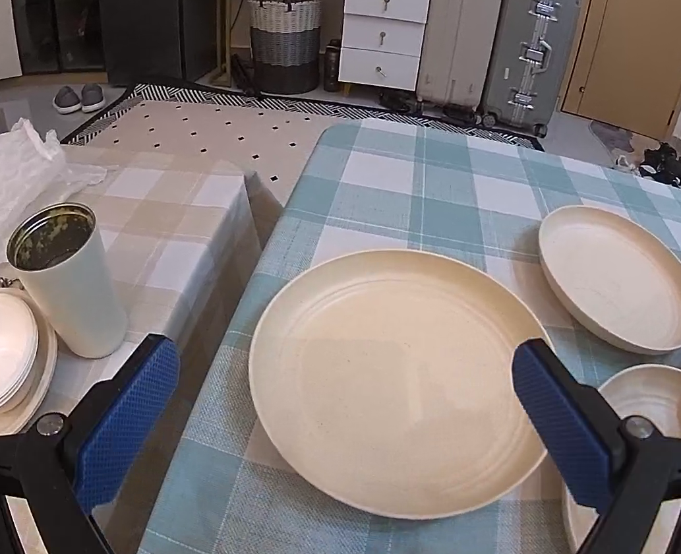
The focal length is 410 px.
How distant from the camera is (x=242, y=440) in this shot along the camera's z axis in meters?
0.215

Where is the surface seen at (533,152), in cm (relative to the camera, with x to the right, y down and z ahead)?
(27.9, -17.1, 51.6)

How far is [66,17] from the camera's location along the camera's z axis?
1457 mm

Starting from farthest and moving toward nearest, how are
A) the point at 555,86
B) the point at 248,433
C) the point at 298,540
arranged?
the point at 555,86, the point at 248,433, the point at 298,540

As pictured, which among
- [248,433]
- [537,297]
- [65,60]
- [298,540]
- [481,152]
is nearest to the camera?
[298,540]

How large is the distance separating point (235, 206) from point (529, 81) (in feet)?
4.947

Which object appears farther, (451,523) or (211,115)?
(211,115)

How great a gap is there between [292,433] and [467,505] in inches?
4.05

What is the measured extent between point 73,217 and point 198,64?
68.72 inches

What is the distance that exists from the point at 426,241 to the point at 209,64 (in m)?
1.893

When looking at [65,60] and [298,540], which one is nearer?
[298,540]

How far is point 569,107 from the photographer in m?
1.939

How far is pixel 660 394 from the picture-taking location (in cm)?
22.9

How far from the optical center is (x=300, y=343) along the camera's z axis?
26.6cm

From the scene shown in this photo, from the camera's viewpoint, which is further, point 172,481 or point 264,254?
point 264,254

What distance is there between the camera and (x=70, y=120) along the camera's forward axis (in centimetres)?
141.4

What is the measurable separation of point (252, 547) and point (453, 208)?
0.348 meters

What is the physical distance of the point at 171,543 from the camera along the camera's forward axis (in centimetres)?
16.4

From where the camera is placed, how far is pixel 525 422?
0.230 metres

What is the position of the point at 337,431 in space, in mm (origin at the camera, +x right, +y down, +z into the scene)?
(-2, 90, 224)

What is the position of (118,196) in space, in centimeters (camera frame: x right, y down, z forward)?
(-30.8, -10.3, 49.5)

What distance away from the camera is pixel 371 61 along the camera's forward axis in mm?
1532

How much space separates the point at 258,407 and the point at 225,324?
0.317 meters
